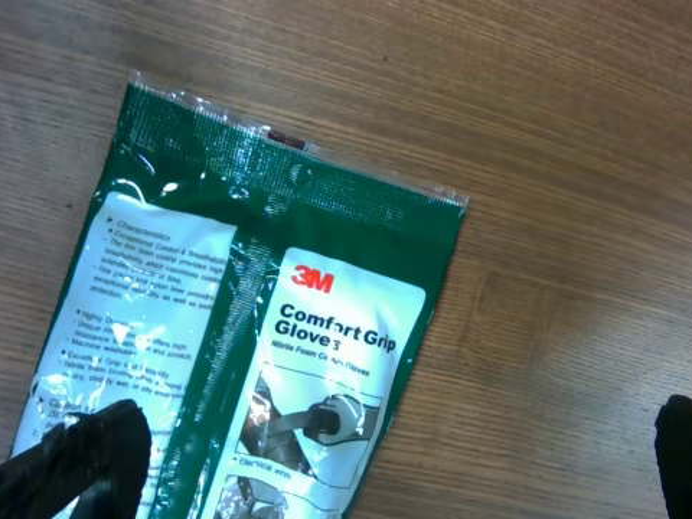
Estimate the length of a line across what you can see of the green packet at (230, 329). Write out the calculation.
Actual size ~ 14.2 cm
Edges: (70, 269), (400, 394)
Apparent size = sqrt((400 - 70)**2 + (394 - 269)**2) = 353 px
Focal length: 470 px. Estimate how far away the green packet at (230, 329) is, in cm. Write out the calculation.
Depth = focal length * actual size / apparent size = 470 * 14.2 / 353 = 18.9 cm
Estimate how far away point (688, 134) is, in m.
0.244
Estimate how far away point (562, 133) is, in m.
0.229
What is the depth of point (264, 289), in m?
0.194
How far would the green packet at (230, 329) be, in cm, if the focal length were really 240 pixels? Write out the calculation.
Depth = focal length * actual size / apparent size = 240 * 14.2 / 353 = 9.7 cm
